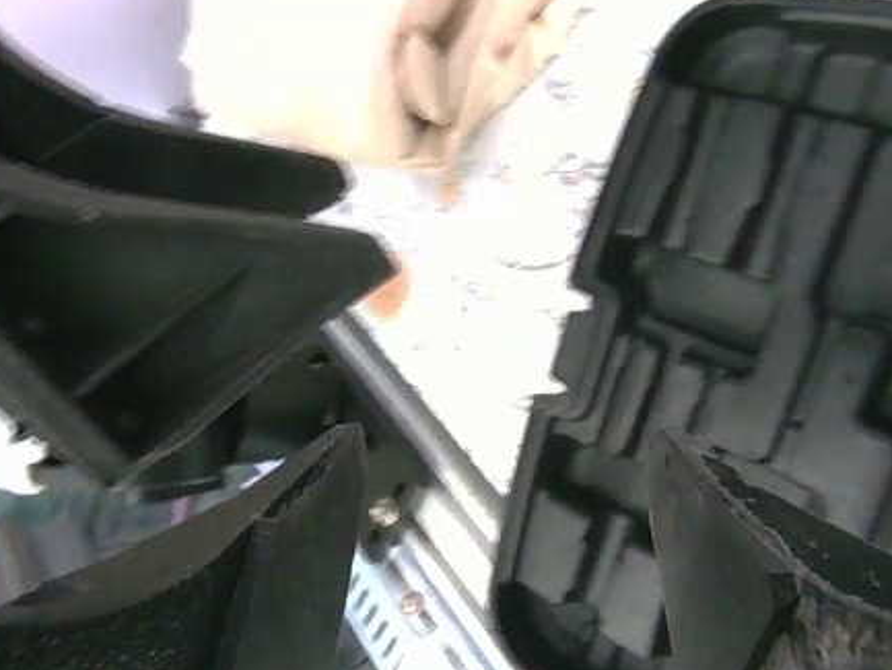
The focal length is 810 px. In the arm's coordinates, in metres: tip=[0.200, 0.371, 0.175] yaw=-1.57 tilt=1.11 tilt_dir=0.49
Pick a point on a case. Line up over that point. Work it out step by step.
Case: at (868, 262)
Where the gripper would land: (818, 414)
Gap right in the picture ~ 0.015 m
Gap up in the picture ~ 0.046 m
Picture right, in the arm's axes = (cos(yaw), sin(yaw)) = (cos(-1.57), sin(-1.57)) = (0.001, -1.000)
Picture up, in the arm's axes = (-sin(yaw), cos(yaw)) = (1.000, 0.001)
Move = gap right * picture right + gap up * picture up = 0.015 * (0.001, -1.000) + 0.046 * (1.000, 0.001) = (0.046, -0.015) m
Goal = tip + move = (0.200, 0.371) + (0.046, -0.015) = (0.246, 0.356) m
Length of the move = sqrt(0.046**2 + (-0.015)**2) = 0.048 m
Lined up before moving (within 0.02 m)? 0.048 >= 0.02, so no
